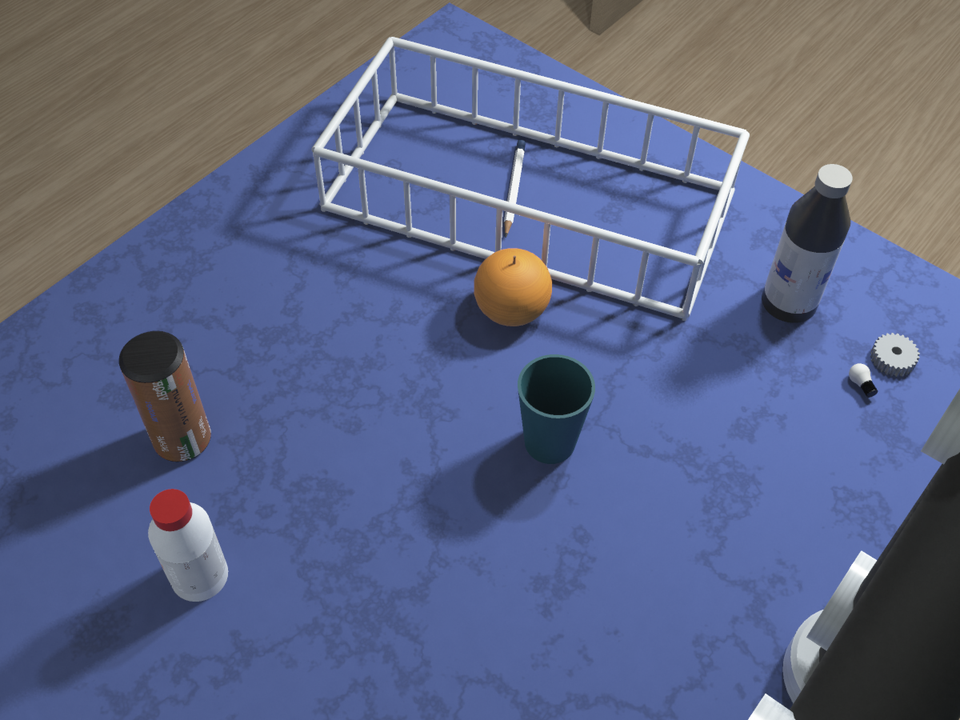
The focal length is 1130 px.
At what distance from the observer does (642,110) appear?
118.9 cm

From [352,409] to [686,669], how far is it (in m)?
0.383

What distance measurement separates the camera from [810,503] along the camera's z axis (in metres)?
1.012

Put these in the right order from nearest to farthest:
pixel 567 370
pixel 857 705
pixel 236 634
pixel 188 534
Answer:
pixel 857 705 < pixel 188 534 < pixel 236 634 < pixel 567 370

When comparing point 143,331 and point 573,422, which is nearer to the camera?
point 573,422

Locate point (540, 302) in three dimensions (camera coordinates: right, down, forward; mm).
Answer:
(58, -56, 1087)

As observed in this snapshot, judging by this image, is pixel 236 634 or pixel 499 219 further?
pixel 499 219

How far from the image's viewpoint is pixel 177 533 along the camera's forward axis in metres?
0.873

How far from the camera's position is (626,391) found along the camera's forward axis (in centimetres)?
108.2

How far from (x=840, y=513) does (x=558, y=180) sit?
18.64 inches

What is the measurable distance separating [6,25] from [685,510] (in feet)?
7.758

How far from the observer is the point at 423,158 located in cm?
126.6

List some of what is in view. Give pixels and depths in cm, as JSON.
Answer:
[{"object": "bulb", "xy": [862, 379], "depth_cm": 107.4}, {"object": "gear", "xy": [894, 354], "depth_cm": 109.4}]

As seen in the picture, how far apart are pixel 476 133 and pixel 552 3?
1642 mm

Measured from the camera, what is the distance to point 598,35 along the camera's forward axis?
8.949 feet

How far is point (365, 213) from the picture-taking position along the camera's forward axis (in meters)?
1.191

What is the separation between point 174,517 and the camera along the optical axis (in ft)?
2.826

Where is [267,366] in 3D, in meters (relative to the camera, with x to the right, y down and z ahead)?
(-0.205, 0.007, 1.095)
